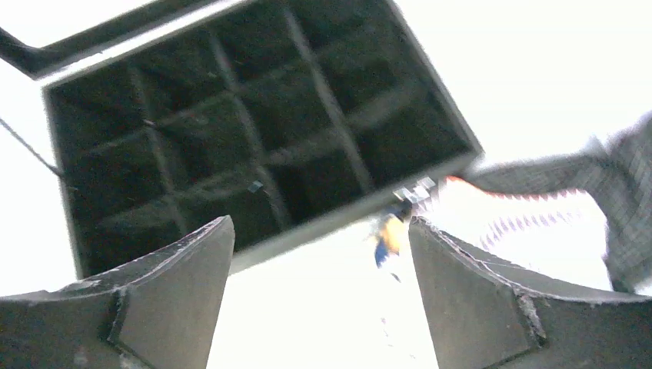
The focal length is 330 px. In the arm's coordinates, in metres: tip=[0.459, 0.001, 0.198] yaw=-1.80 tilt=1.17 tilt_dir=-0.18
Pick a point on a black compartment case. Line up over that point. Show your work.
Black compartment case: pixel (265, 119)
Where the gripper would land: (342, 255)
Gap right in the picture ~ -0.070 m
Gap up in the picture ~ 0.125 m
Picture right, in the arm's axes = (cos(yaw), sin(yaw)) = (cos(-1.80), sin(-1.80)) = (-0.227, -0.974)
Picture up, in the arm's axes = (-sin(yaw), cos(yaw)) = (0.974, -0.227)
Move = gap right * picture right + gap up * picture up = -0.070 * (-0.227, -0.974) + 0.125 * (0.974, -0.227) = (0.138, 0.040) m
Target = tip + move = (0.459, 0.001) + (0.138, 0.040) = (0.597, 0.041) m
Length of the move = sqrt(0.138**2 + 0.040**2) = 0.144 m
Lined up before moving (within 0.02 m)? 0.144 >= 0.02, so no
